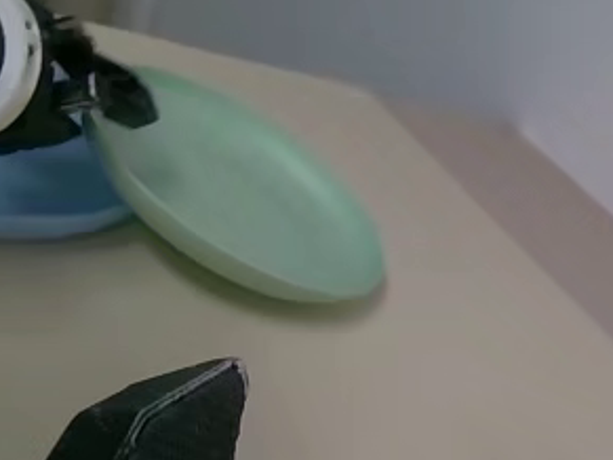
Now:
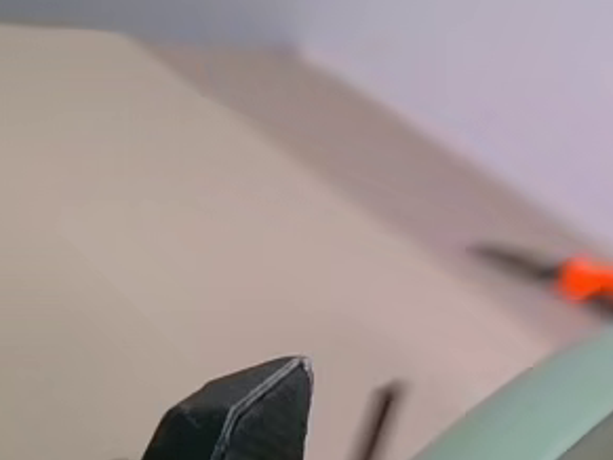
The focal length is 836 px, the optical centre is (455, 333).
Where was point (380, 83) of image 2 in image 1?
[593, 174]
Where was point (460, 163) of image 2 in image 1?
out of view
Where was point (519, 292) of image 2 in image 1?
out of view
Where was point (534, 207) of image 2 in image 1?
out of view
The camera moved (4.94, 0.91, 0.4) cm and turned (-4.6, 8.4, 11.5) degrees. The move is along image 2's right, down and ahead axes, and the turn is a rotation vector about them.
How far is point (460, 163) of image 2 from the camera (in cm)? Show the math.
Match in image 1: out of view, so can't triangulate
Depth by eye ≈ 75.9 cm
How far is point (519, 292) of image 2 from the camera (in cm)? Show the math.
Match in image 1: out of view, so can't triangulate
Depth by eye ≈ 59.4 cm
